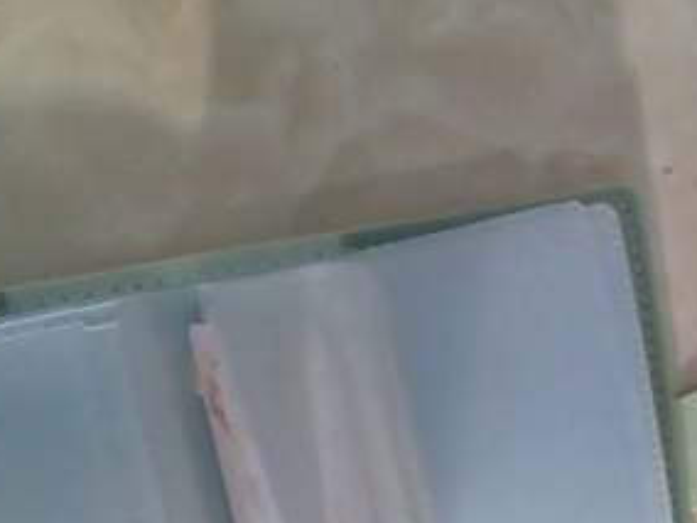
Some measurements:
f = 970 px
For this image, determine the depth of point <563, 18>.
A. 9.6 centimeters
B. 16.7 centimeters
B
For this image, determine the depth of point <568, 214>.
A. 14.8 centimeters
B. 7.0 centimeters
A
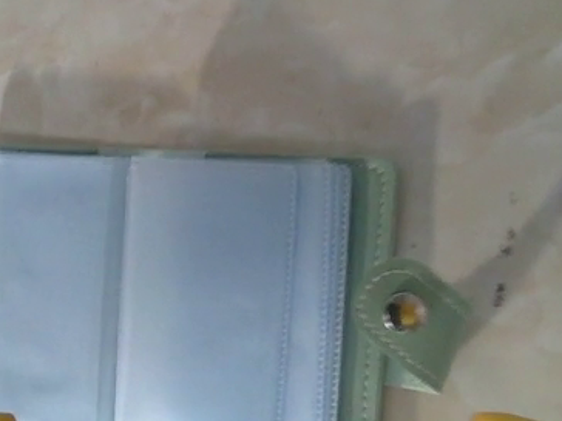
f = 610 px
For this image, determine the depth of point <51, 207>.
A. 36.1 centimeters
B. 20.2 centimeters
B
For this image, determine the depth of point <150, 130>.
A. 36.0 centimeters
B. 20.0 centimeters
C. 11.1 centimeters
B
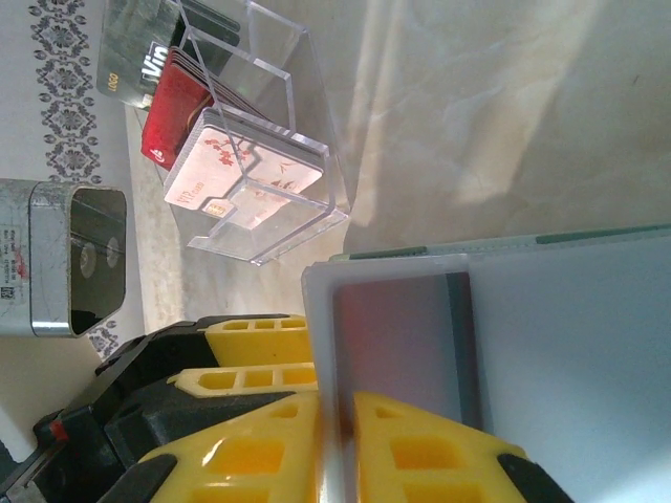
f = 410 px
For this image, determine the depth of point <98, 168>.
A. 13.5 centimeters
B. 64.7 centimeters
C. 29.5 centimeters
B
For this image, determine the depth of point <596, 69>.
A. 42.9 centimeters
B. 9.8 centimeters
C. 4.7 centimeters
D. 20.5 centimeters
B
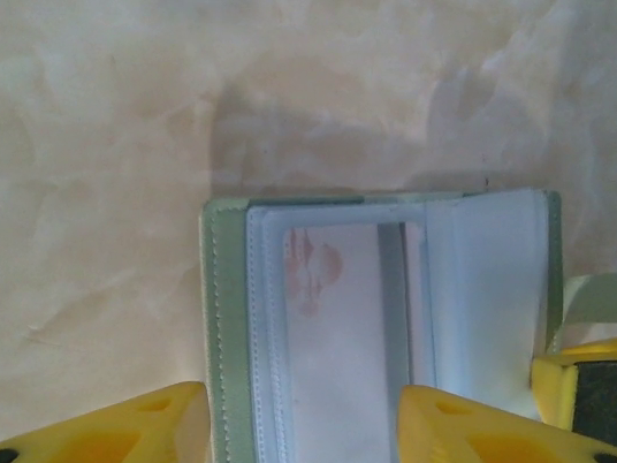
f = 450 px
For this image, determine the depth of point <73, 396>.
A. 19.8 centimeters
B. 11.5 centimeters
B
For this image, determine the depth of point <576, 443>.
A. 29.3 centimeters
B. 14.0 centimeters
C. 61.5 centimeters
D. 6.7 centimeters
D
